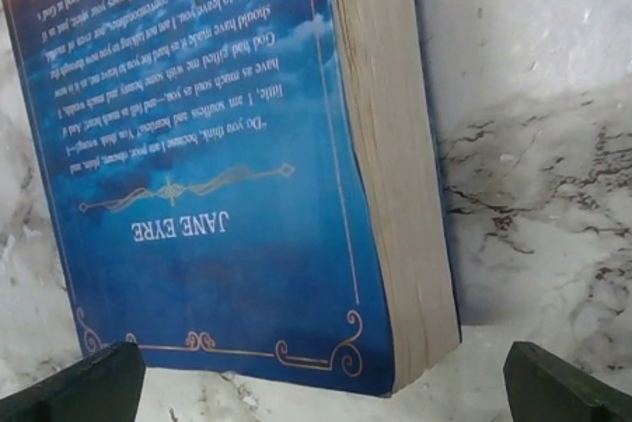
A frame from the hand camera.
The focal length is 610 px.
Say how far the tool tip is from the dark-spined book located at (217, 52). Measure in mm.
83 millimetres
